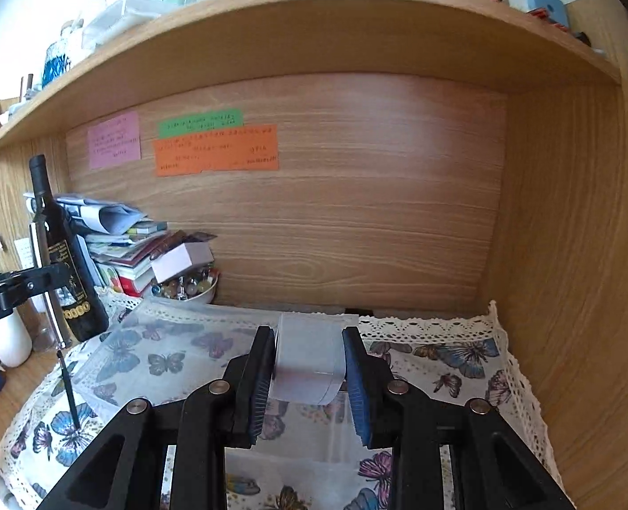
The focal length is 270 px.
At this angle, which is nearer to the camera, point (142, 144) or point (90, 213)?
point (90, 213)

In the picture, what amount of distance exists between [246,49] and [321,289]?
342 mm

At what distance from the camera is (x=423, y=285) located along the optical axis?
0.40m

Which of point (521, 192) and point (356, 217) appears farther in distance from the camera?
point (356, 217)

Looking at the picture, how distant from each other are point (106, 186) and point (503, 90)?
0.66 meters

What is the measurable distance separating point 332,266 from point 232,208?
171 mm

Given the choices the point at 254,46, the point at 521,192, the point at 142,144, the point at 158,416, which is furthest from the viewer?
the point at 142,144

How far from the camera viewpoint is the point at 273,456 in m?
0.19

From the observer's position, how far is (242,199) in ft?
1.26

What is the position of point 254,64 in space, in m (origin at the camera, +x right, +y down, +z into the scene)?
(-0.061, -0.202, 0.234)

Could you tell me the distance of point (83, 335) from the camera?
299 mm

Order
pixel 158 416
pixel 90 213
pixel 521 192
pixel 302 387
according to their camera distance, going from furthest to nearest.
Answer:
pixel 90 213 > pixel 521 192 > pixel 302 387 > pixel 158 416

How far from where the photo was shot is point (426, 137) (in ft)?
1.02

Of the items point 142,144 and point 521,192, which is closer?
point 521,192

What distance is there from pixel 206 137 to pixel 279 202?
0.15 meters

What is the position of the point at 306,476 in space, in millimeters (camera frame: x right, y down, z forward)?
(-5, 186, 176)

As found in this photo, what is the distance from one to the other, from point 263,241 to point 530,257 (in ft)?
1.19

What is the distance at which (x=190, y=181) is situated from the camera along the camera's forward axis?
38.1 cm

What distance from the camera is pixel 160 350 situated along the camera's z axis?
0.31 metres

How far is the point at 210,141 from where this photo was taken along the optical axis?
0.35 metres

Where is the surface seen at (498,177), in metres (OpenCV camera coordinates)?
(0.258, -0.111, 0.311)

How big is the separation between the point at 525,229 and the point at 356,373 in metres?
0.30

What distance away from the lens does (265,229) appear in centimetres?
39.8
